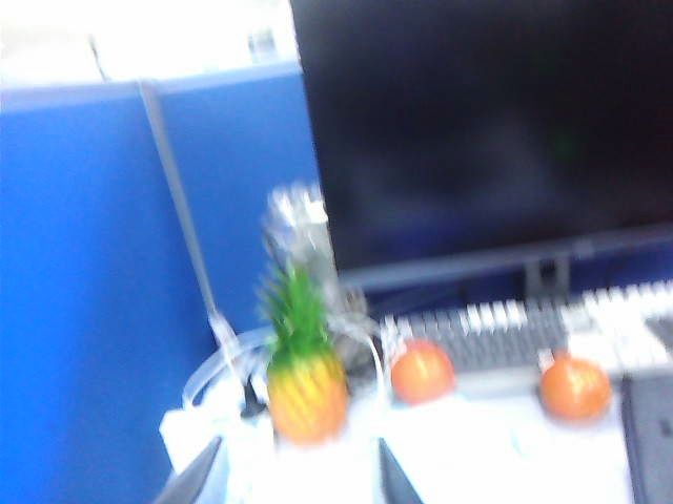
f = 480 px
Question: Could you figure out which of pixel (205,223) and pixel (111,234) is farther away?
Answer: pixel (205,223)

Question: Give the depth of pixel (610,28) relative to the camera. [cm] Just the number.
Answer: 49.8

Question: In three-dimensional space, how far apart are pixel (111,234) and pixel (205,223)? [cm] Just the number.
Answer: 23.7

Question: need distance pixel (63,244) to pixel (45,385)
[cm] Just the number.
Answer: 12.7

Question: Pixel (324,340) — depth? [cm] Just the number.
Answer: 57.5

